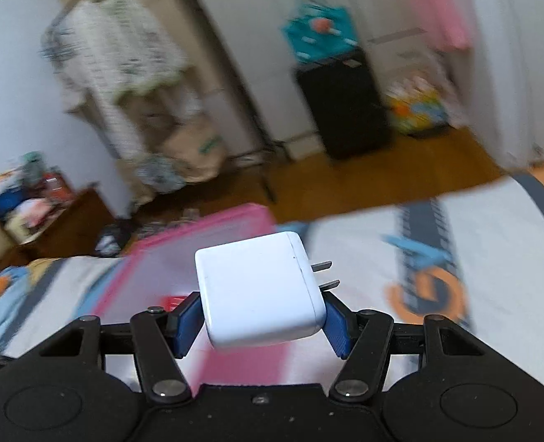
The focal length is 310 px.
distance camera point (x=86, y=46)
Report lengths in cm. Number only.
108

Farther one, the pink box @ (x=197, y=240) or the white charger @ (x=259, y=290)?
pink box

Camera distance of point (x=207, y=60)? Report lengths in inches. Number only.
61

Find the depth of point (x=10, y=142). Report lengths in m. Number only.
1.16

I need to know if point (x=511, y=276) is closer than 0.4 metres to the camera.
Yep.

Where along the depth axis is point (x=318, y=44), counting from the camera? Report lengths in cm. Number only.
121

